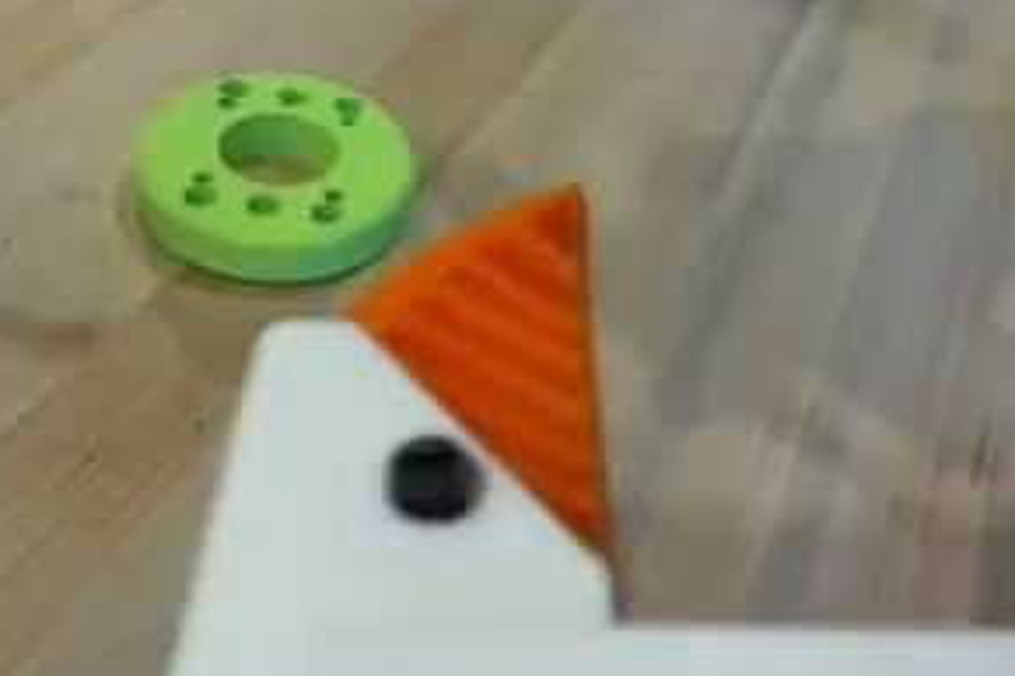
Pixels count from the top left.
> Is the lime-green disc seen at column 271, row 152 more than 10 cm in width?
no
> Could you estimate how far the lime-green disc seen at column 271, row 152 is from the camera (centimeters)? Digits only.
42.5
